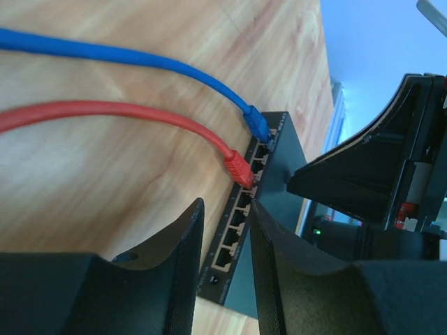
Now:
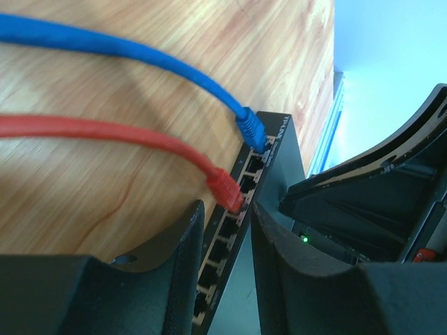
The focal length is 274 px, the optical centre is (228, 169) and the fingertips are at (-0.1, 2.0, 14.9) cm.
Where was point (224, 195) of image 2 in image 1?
[239, 171]
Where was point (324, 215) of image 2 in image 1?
[321, 187]
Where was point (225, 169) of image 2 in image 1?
[239, 152]
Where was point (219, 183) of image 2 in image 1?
[234, 161]
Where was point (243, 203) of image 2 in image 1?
[254, 180]
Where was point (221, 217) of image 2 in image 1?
[238, 193]
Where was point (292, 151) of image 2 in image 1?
[293, 142]
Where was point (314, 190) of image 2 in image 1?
[313, 168]
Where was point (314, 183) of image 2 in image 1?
[313, 163]
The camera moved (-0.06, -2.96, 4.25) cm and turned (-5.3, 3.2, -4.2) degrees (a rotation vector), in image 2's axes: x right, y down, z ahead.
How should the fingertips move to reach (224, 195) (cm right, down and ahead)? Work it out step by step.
Match in image 1: (239, 171)
Lens distortion: small
With the camera's turn undone = (239, 171) rotated by (5.3, -3.2, 4.2) degrees = (224, 146)
Parallax in y = 146 − 195 = -49 px
Pixels from centre = 146 − 169 = -23 px
Depth = (focal length × move down − pixels from centre × move ahead) / parallax = (274 × (-2.96) − (-23) × 4.25) / (-49) = (-811.04 − (-97.75)) / (-49) = -713.29 / (-49) = 14.6 cm
Right of the camera = (x − centre x) × depth / focal length = (224 − 228) × 14.6 / 274 = -0.2 cm
Down from the camera = (y − centre y) × depth / focal length = (195 − 169) × 14.6 / 274 = 1.4 cm
From the fingertips = (right, down, depth) − fingertips = (-0.2, 1.4, 14.6) − (-0.1, 2.0, 14.9) = (-0.1, -0.6, -0.3) cm
Between the fingers? yes
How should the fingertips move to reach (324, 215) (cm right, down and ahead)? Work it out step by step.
Match in image 1: (321, 187)
Lens distortion: small
With the camera's turn undone = (321, 187) rotated by (5.3, -3.2, 4.2) degrees = (303, 168)
Parallax in y = 168 − 215 = -47 px
Pixels from centre = 168 − 169 = -1 px
Depth = (focal length × move down − pixels from centre × move ahead) / parallax = (274 × (-2.96) − (-1) × 4.25) / (-47) = (-811.04 − (-4.25)) / (-47) = -806.79 / (-47) = 17.2 cm
Right of the camera = (x − centre x) × depth / focal length = (324 − 228) × 17.2 / 274 = 6.0 cm
Down from the camera = (y − centre y) × depth / focal length = (215 − 169) × 17.2 / 274 = 2.9 cm
From the fingertips = (right, down, depth) − fingertips = (6.0, 2.9, 17.2) − (-0.1, 2.0, 14.9) = (6.1, 0.9, 2.3) cm
Between the fingers? no
